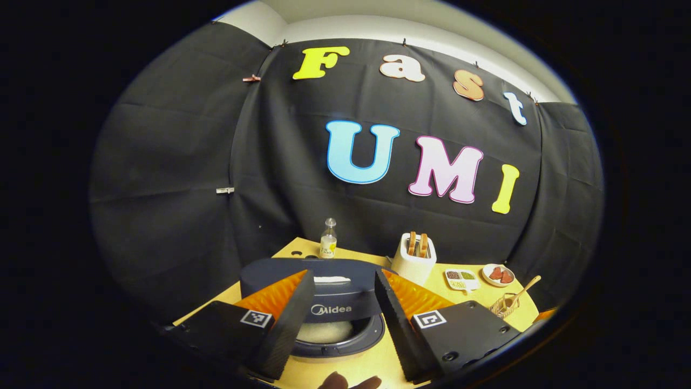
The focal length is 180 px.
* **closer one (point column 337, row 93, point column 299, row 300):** Point column 299, row 300.
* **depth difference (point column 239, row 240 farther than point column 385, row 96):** 132 millimeters.
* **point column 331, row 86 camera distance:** 709 millimeters.
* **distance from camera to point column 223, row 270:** 712 millimeters.
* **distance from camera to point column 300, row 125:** 771 millimeters.
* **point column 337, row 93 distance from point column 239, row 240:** 1031 millimeters.
